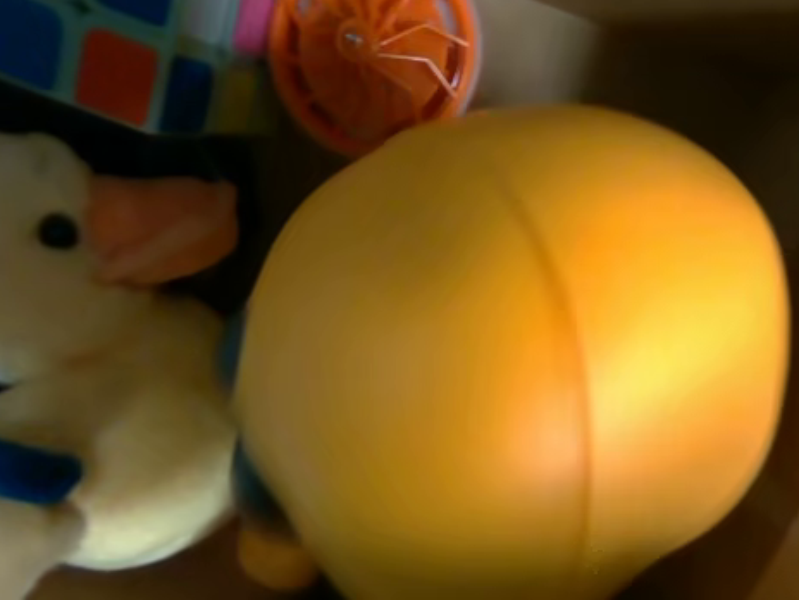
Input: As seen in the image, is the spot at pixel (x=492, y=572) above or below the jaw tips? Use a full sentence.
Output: In the image, the spot at pixel (x=492, y=572) is below the jaw tips.
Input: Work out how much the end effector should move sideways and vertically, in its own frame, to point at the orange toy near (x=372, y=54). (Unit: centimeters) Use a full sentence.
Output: The in-plane displacement from the gripper axis to the orange toy near (x=372, y=54) amounts to 2.3 cm left and 6.4 cm up.
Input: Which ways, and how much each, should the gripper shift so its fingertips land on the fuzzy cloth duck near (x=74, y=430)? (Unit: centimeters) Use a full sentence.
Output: The three-part move needed to put the fingertips on the fuzzy cloth duck near (x=74, y=430) is 7.6 cm left, 0.1 cm up and 1.3 cm forward.
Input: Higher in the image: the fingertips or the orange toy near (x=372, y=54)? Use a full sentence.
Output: The orange toy near (x=372, y=54) is higher in the image.
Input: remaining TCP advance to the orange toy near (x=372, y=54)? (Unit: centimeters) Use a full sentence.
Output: Along the tool axis, the orange toy near (x=372, y=54) sits beyond the tool tip by 7.4 cm.
